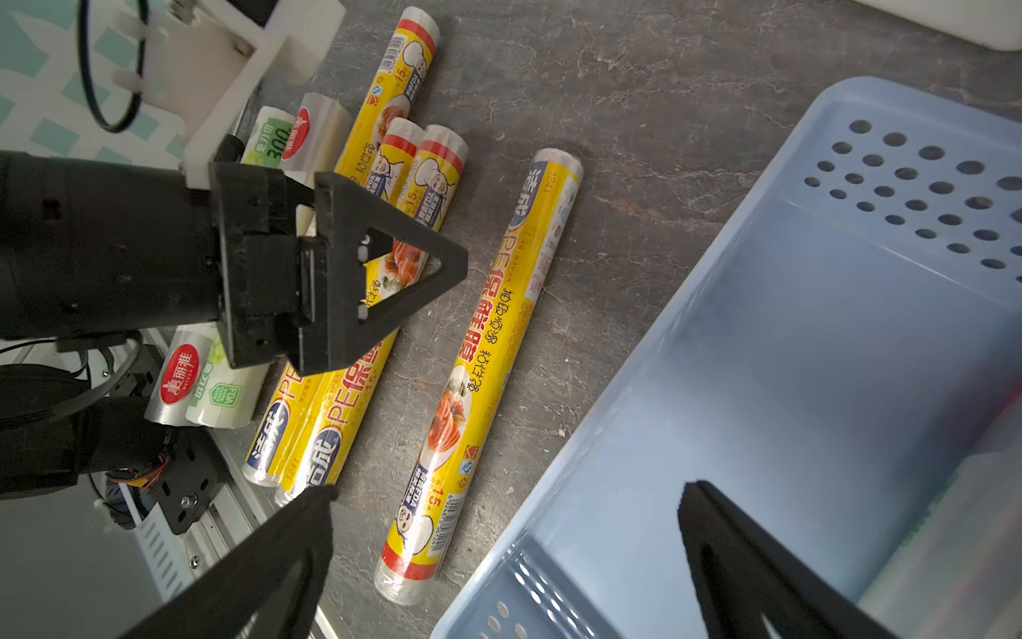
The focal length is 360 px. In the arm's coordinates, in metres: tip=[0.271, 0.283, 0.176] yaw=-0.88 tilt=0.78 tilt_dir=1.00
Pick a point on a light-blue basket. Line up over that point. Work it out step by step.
Light-blue basket: at (821, 374)
Spot straight below the gripper: (556, 472)
Gap right in the picture: about 0.151 m
Gap up in the picture: about 0.049 m
Picture right, in the arm's axes = (cos(yaw), sin(yaw)) = (cos(-0.88), sin(-0.88)) = (0.637, -0.771)
Picture up, in the arm's axes = (-sin(yaw), cos(yaw)) = (0.771, 0.637)
Move = gap right * picture right + gap up * picture up = 0.151 * (0.637, -0.771) + 0.049 * (0.771, 0.637) = (0.134, -0.085) m
Goal = tip + move = (0.271, 0.283) + (0.134, -0.085) = (0.405, 0.198) m
Length of the move = sqrt(0.134^2 + (-0.085)^2) = 0.159 m
Already lined up (within 0.02 m)? 0.159 >= 0.02, so no
